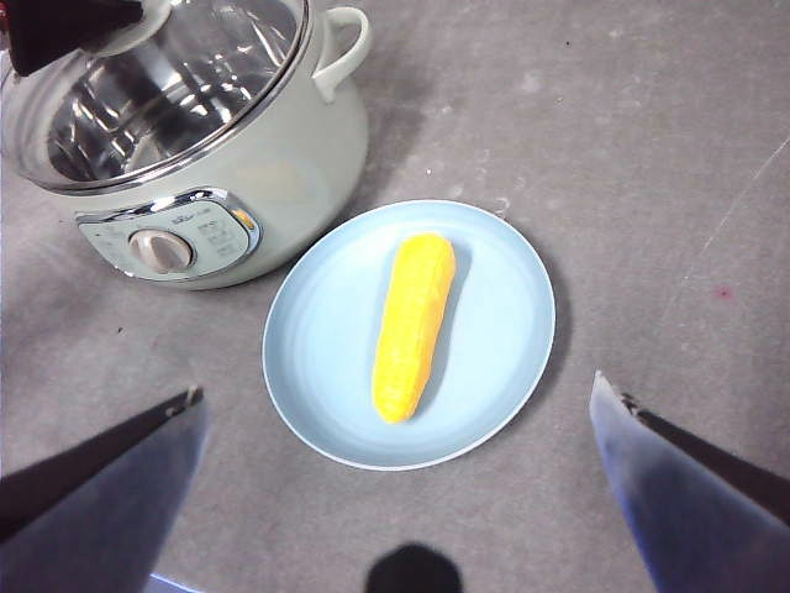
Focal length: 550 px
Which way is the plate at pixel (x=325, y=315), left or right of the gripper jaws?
To reach the plate at pixel (x=325, y=315), the hand has to go left.
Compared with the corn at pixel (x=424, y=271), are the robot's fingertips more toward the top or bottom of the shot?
The robot's fingertips are closer to the bottom edge than the corn at pixel (x=424, y=271).
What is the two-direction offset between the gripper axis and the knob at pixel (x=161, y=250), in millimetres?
Aligning the claw with the knob at pixel (x=161, y=250) in the gripper's own frame takes 162 millimetres to the left and 35 millimetres down.
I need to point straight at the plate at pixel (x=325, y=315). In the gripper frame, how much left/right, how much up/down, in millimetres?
The sideways and vertical offset from the gripper's axis to the plate at pixel (x=325, y=315) is 57 millimetres to the left and 89 millimetres down.
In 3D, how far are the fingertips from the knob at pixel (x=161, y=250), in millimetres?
The gap from the gripper tips to the knob at pixel (x=161, y=250) is around 294 millimetres.
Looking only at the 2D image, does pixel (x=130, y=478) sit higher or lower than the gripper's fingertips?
In the 2D image, pixel (x=130, y=478) appears lower than the gripper's fingertips.
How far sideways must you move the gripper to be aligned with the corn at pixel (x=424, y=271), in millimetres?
To line the gripper up with the corn at pixel (x=424, y=271), it needs to move 13 millimetres to the right.
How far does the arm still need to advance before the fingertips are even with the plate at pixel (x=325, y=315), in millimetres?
Only counting the approach direction, the plate at pixel (x=325, y=315) is forward of the fingertip plane by 258 millimetres.
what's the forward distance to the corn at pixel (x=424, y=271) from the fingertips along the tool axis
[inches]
The corn at pixel (x=424, y=271) lies ahead of the gripper tips, along the gripper axis, by 9.1 inches.
